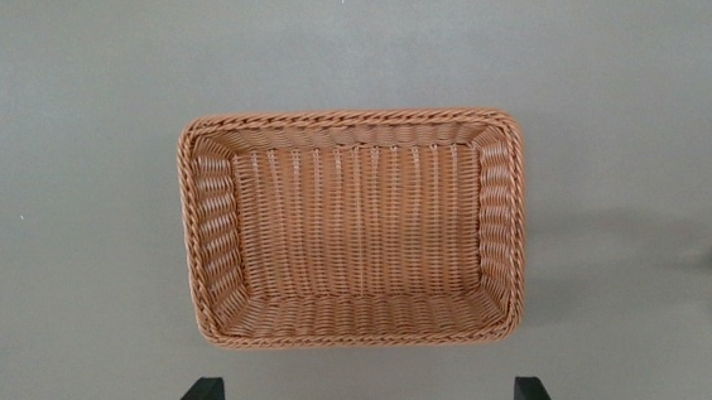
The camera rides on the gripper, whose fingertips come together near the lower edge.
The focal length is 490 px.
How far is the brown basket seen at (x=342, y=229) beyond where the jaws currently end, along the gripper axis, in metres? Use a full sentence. Moving straight along its axis, the tool tip reaches the level of the brown basket seen at (x=342, y=229) after 0.386 metres.
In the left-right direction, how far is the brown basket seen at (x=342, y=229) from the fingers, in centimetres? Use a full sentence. The side offset from the fingertips to the brown basket seen at (x=342, y=229) works out to 5.6 centimetres to the left.
